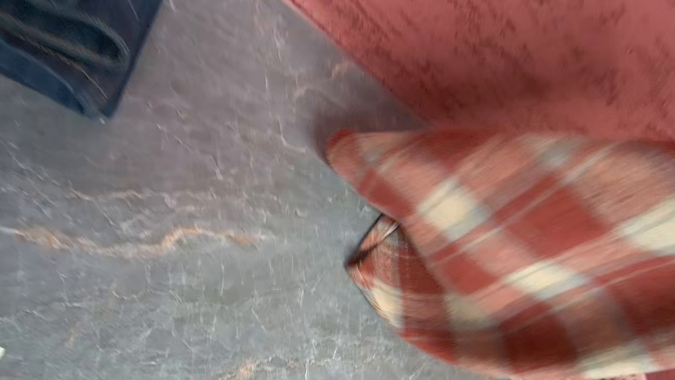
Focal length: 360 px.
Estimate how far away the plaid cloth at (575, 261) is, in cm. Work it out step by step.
Actual span ≈ 17.2 cm
Endpoints: (573, 378), (578, 139)
Span in pixels = √((578 − 573)² + (378 − 139)²) = 239 px
Depth = focal length × actual span ÷ span in pixels = 360 × 17.2 ÷ 239 = 25.9 cm
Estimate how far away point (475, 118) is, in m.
0.526
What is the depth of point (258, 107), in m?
0.347
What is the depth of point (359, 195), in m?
0.409
